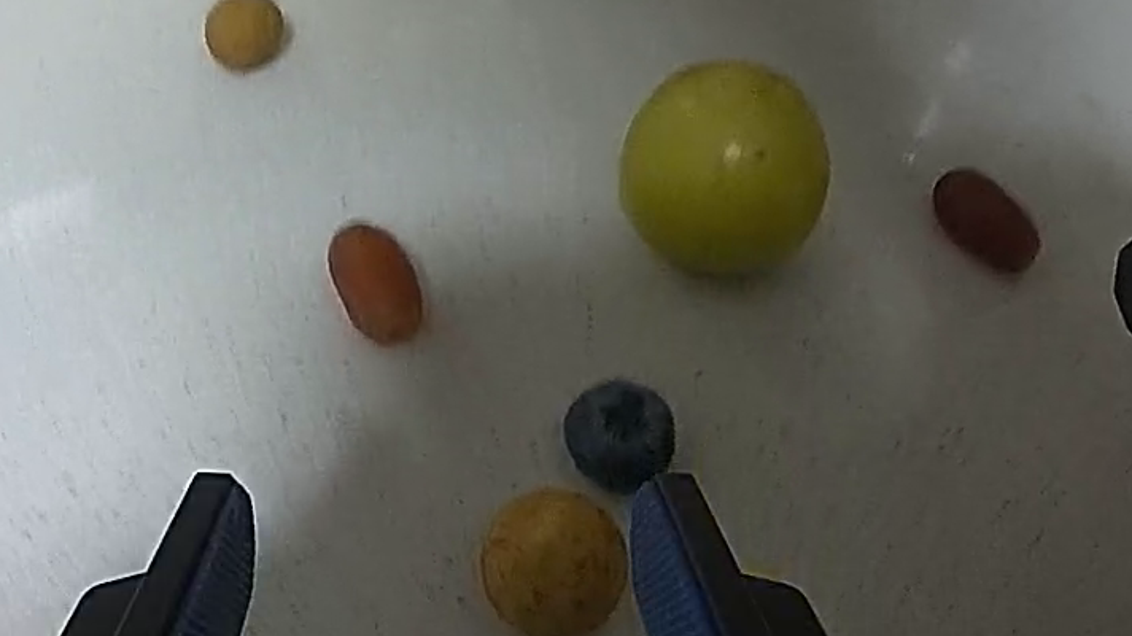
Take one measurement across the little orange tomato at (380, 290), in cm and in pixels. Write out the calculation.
Real size ≈ 2.9 cm
Edges: (348, 225), (406, 342)
Apparent size = √((406 − 348)² + (342 − 225)²) = 131 px
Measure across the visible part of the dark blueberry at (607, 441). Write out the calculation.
Real size ≈ 2.2 cm
Edges: (572, 465), (666, 403)
Apparent size = √((666 − 572)² + (465 − 403)²) = 113 px
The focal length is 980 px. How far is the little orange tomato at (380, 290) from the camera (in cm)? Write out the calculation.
Depth = focal length × real size ÷ apparent size = 980 × 2.9 ÷ 131 = 21.7 cm
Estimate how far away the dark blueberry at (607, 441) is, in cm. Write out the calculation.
Depth = focal length × real size ÷ apparent size = 980 × 2.2 ÷ 113 = 19.1 cm
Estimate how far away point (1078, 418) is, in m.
0.193
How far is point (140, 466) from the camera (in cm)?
19.1
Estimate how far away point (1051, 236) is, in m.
0.229
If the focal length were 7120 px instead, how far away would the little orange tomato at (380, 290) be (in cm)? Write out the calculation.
Depth = focal length × real size ÷ apparent size = 7120 × 2.9 ÷ 131 = 157.6 cm
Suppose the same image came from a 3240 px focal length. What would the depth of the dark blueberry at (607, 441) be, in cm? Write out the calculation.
Depth = focal length × real size ÷ apparent size = 3240 × 2.2 ÷ 113 = 63.1 cm
